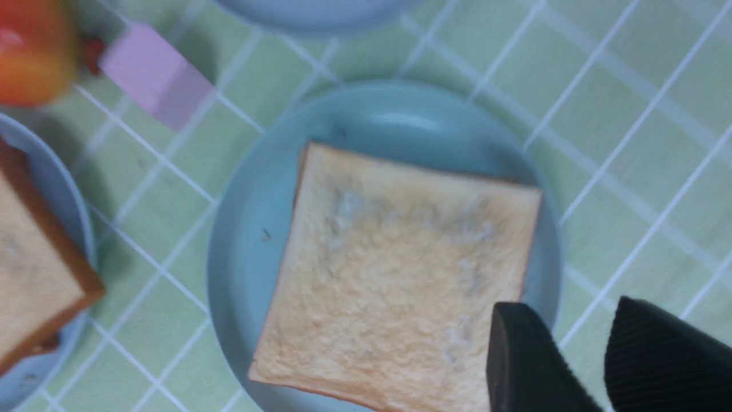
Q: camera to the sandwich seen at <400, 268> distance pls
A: 26.5 cm
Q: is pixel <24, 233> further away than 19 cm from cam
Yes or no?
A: yes
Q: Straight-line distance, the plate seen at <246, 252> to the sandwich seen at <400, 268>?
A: 10.0 cm
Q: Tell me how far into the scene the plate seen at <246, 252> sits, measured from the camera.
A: 30.8 cm
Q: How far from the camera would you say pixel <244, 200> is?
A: 30.8 cm
